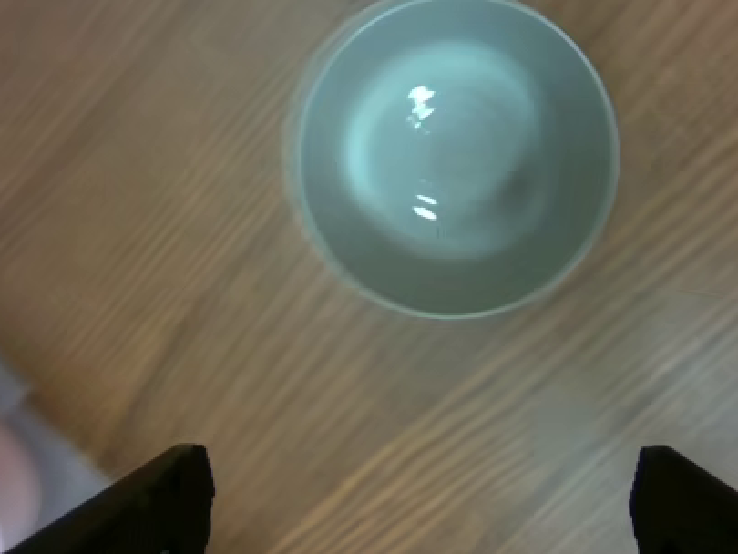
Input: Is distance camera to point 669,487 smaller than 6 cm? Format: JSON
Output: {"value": false}
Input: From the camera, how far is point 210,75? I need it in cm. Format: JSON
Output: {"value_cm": 26.6}
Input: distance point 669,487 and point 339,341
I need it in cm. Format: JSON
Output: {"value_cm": 22.2}
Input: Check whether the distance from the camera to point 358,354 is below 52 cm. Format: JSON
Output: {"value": true}
